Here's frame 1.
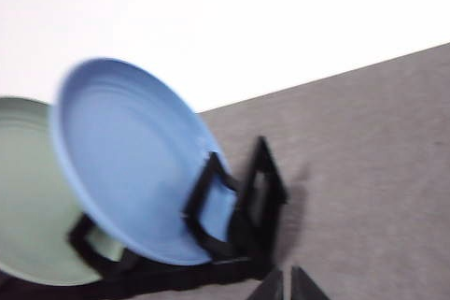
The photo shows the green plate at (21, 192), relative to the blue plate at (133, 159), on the left.
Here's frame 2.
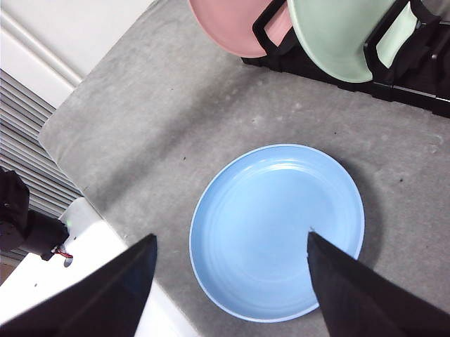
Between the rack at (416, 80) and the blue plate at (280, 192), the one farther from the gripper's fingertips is the rack.
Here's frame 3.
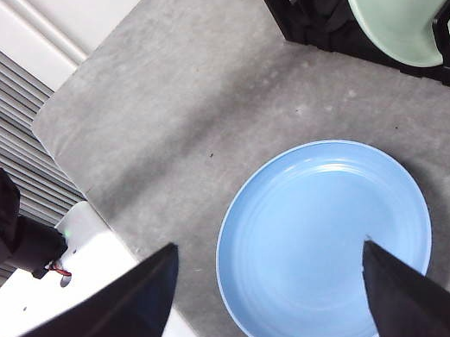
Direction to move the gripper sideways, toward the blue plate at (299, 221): right.
